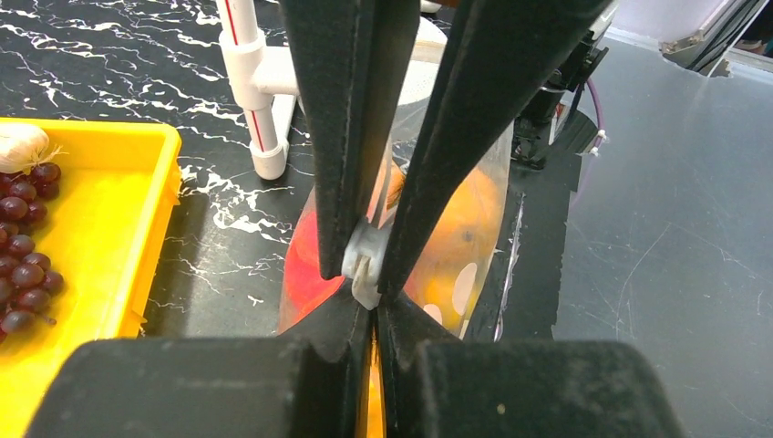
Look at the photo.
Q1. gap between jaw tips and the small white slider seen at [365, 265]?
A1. 5.9 cm

